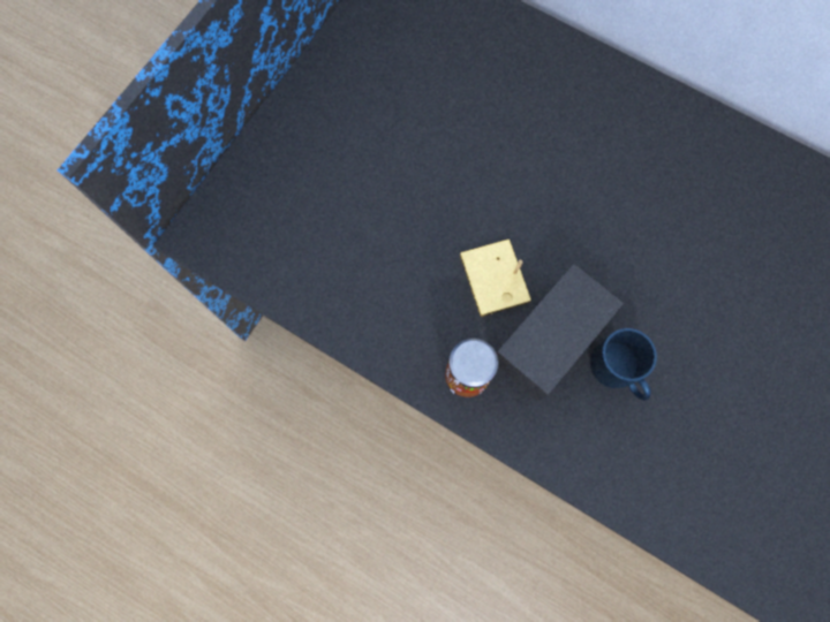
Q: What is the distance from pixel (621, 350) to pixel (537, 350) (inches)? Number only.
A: 6.5
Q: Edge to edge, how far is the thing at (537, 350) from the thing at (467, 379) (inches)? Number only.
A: 0.4
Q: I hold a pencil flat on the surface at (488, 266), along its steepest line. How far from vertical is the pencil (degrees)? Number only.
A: 90
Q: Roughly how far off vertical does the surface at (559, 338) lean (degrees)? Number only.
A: 90
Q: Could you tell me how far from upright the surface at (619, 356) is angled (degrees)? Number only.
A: 90
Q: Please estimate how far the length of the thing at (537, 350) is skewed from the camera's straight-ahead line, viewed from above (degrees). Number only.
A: 40
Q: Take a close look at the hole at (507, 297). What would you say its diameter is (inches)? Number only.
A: 0.7
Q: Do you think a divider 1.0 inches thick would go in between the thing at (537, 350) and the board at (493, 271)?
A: no
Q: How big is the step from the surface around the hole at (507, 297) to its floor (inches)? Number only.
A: 0.2
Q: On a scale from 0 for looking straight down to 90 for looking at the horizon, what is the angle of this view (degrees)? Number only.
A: 15
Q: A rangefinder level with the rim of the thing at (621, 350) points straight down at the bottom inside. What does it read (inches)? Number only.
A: 2.9
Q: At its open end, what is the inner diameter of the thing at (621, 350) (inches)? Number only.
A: 2.8
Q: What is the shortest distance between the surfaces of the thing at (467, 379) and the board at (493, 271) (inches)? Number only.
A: 2.6
